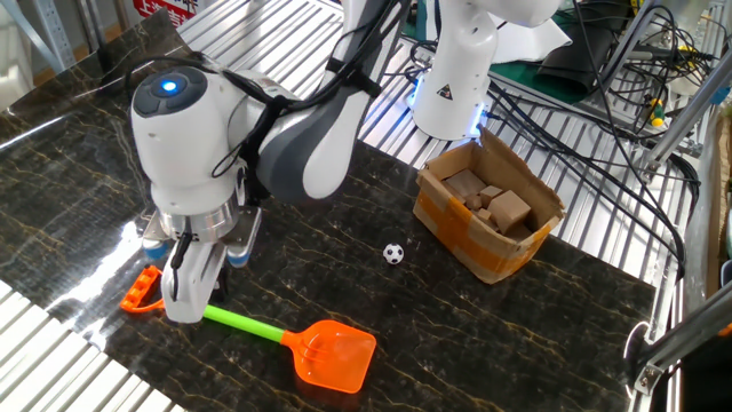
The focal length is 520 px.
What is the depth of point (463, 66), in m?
0.986
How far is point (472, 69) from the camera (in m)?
0.989
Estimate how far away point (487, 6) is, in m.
0.881
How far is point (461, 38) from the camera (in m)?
0.948
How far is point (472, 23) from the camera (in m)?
0.949
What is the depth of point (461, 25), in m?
0.940
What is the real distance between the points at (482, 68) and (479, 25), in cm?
7.9
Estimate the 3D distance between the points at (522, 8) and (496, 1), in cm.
4.2
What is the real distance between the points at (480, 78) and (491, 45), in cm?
7.4
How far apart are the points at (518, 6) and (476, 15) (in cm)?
12.7
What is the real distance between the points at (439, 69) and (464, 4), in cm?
14.3
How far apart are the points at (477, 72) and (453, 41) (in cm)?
8.1
